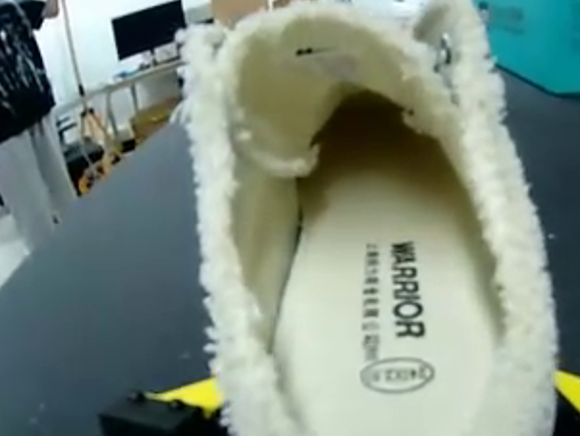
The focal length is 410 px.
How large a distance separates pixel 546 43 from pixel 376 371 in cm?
41.8

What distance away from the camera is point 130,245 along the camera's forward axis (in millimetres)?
241

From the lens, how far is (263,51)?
0.108m

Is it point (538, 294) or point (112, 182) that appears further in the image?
point (112, 182)

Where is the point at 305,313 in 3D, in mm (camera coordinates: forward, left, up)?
(108, -4, -26)

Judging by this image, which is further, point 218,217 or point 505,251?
point 218,217

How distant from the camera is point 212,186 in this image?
0.099 m

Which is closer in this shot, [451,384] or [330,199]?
[451,384]

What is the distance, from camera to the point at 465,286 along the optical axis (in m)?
0.106

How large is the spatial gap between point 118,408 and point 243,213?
0.186 ft

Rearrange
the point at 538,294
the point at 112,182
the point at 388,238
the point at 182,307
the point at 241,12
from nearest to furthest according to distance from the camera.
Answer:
the point at 538,294 < the point at 388,238 < the point at 182,307 < the point at 112,182 < the point at 241,12

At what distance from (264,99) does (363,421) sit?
0.312ft

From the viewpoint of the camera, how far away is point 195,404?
0.081 m

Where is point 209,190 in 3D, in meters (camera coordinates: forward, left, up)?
(0.099, 0.020, 0.007)

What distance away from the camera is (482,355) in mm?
83

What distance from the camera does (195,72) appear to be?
108 mm

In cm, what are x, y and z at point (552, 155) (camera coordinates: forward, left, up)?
(22.4, -17.1, 4.3)

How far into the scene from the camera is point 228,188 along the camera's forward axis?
0.327 ft

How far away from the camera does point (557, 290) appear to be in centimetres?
12.6

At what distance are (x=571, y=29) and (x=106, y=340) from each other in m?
0.457

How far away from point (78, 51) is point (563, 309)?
4.078 m

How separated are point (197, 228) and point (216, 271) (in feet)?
0.497

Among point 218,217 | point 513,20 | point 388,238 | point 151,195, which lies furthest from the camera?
point 513,20
